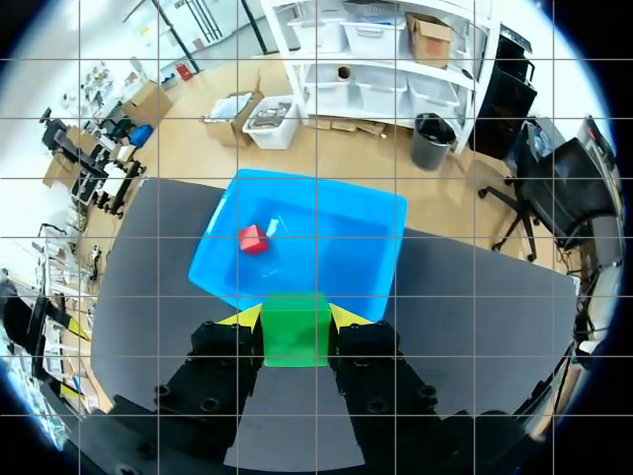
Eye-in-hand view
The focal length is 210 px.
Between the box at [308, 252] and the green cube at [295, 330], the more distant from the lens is the box.
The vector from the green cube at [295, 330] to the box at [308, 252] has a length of 17.8 cm.
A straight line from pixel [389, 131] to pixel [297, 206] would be 127.6 cm long.
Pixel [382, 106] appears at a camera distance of 103.3 cm.
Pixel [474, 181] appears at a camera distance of 94.9 cm.
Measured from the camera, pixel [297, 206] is 30.4 cm away.
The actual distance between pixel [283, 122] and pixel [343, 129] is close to 40.0 cm.
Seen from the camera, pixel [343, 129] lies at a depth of 126.4 cm.
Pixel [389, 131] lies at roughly 123.3 cm from the camera.
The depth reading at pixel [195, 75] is 261.2 cm.
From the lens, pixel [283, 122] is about 120.1 cm away.
